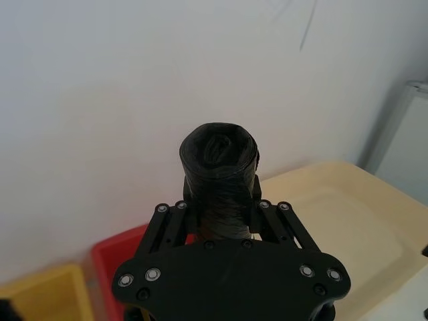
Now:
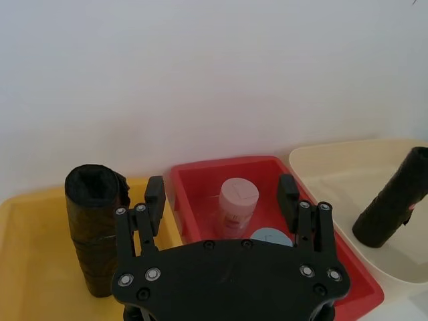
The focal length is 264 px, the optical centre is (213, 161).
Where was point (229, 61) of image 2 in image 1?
[127, 133]
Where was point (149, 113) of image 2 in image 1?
[46, 202]
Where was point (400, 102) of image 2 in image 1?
[317, 130]
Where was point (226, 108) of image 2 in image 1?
[137, 175]
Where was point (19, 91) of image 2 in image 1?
out of view
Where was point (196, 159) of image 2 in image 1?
[118, 231]
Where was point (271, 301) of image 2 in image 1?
on the gripper
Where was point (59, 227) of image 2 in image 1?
out of view
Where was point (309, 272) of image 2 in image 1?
on the gripper
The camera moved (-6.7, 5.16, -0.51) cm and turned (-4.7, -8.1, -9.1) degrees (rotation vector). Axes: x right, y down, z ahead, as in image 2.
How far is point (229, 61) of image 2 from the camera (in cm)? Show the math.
In image 1: (127, 133)
Lens distortion: small
Corrected for the turn = (127, 133) rotated by (4.7, 8.1, 9.1) degrees = (173, 102)
Shift in x = 173 - 229 = -56 px
Pixels from centre = 173 - 213 = -40 px
Depth = (focal length * move right - pixels from centre * move ahead) / shift = (264 * (-6.7) - (-40) * (-0.51)) / (-56) = (-1768.8 - 20.4) / (-56) = -1789.2 / (-56) = 31.9 cm
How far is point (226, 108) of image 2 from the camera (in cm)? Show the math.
In image 1: (137, 175)
Lens distortion: small
Corrected for the turn = (137, 175) rotated by (4.7, 8.1, 9.1) degrees = (176, 144)
Shift in x = 176 - 226 = -50 px
Pixels from centre = 176 - 213 = -37 px
Depth = (focal length * move right - pixels from centre * move ahead) / shift = (264 * (-6.7) - (-37) * (-0.51)) / (-50) = (-1768.8 - 18.87) / (-50) = -1787.67 / (-50) = 35.8 cm
